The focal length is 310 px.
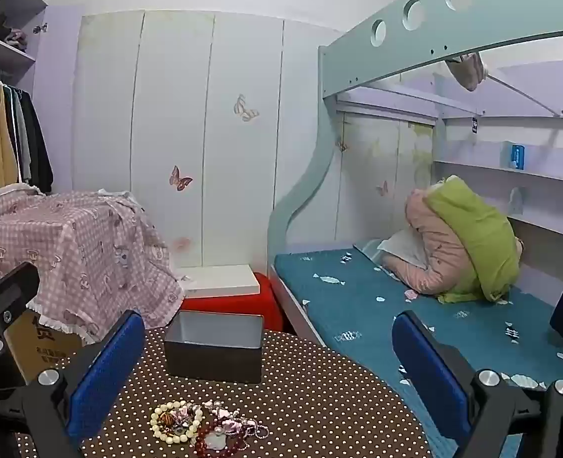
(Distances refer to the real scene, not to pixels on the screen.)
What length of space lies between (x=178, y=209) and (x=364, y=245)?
112.4 cm

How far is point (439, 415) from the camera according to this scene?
0.071m

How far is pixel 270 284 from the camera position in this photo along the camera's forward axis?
1.688 metres

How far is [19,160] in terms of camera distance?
975 millimetres

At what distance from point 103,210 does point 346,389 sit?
1057 mm

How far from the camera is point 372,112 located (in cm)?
173.1

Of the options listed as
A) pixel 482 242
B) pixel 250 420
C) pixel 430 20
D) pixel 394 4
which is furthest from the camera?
pixel 482 242

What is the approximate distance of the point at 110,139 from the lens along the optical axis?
140.0cm

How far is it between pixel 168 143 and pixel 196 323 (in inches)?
50.72

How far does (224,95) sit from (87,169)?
2.773ft

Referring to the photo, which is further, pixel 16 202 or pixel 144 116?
pixel 144 116

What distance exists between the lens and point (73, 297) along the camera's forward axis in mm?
786

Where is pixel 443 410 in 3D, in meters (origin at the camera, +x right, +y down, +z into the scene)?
(0.048, 0.053, 0.070)

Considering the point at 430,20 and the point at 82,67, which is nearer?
the point at 430,20

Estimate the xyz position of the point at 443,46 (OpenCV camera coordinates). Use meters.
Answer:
(0.485, -0.534, 0.702)

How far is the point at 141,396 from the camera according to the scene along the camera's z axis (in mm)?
356

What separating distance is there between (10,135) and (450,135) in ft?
8.262

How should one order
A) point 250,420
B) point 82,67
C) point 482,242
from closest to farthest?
point 250,420
point 482,242
point 82,67

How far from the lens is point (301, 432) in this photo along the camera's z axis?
1.060 ft

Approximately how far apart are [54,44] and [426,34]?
1.750 metres

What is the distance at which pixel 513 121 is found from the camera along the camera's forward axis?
129.1cm

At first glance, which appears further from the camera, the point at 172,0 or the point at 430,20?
the point at 172,0

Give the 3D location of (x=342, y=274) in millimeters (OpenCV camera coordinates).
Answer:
(314, 233, 1549)
